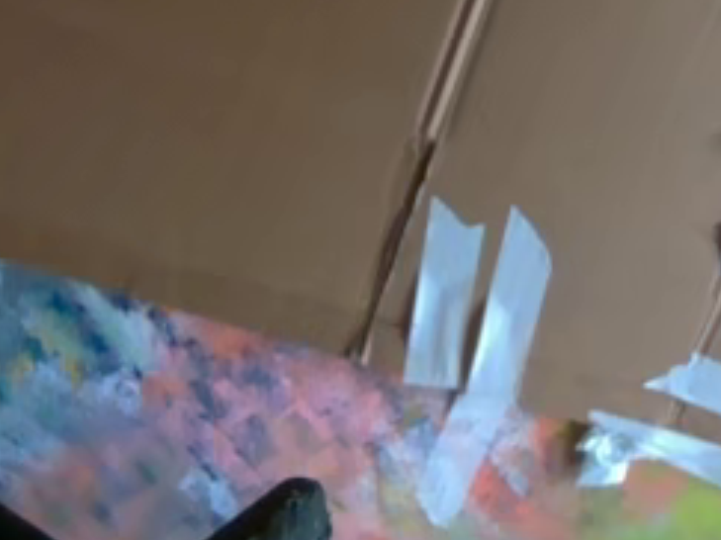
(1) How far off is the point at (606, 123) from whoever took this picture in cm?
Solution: approx. 82.7 cm
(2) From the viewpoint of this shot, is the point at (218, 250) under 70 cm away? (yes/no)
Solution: no
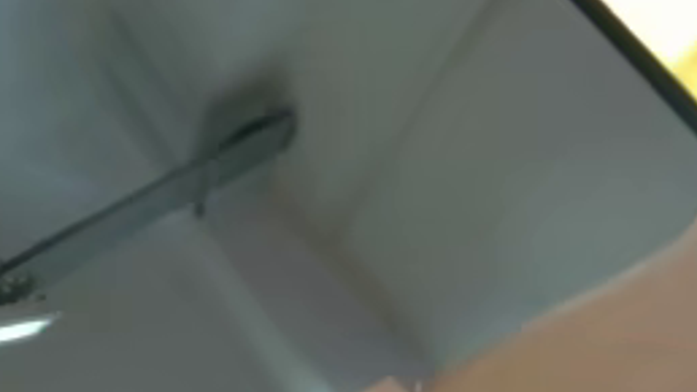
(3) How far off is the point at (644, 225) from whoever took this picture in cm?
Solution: approx. 318.9 cm
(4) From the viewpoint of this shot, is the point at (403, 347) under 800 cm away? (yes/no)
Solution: yes
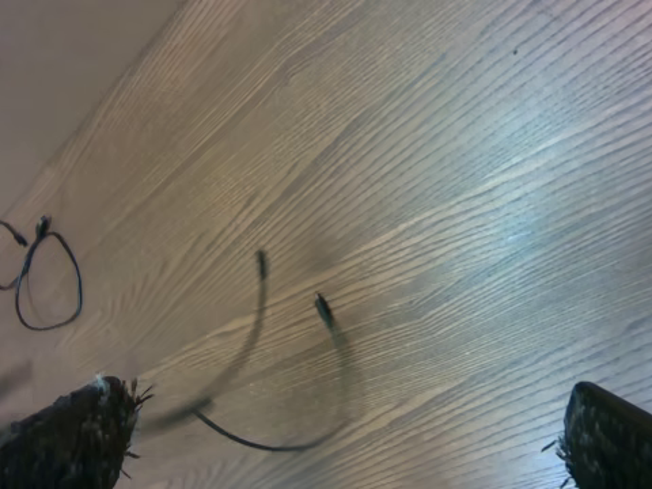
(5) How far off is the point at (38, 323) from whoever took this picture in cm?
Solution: approx. 82.1 cm
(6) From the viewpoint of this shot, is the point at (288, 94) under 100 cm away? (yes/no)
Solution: yes
